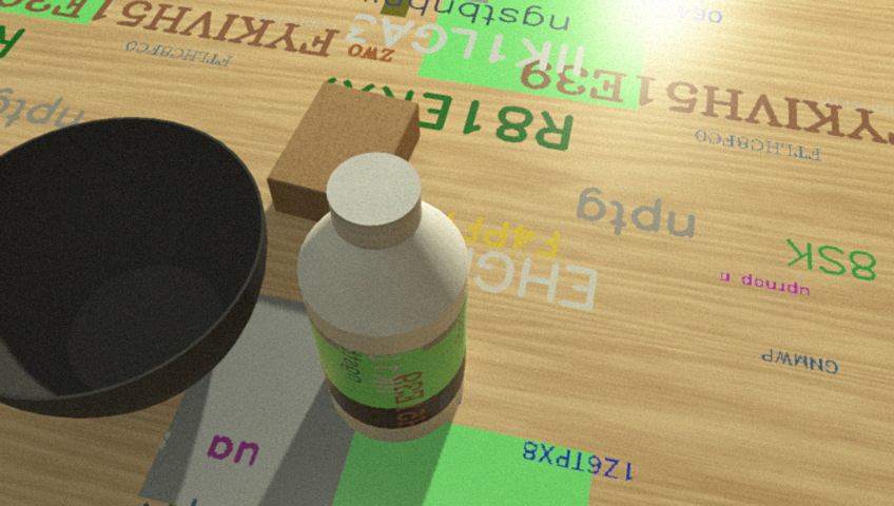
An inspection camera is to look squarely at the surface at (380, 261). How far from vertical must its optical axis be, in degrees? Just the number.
57
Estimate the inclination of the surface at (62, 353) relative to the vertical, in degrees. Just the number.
40
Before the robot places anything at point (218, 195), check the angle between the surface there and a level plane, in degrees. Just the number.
67
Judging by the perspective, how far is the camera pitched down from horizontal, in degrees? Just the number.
55
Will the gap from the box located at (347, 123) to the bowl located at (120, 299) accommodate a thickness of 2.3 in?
nope
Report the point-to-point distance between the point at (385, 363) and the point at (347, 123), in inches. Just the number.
6.9
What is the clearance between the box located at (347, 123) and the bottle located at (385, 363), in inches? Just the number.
2.0
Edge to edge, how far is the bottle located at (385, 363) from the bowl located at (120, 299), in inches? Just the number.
0.8
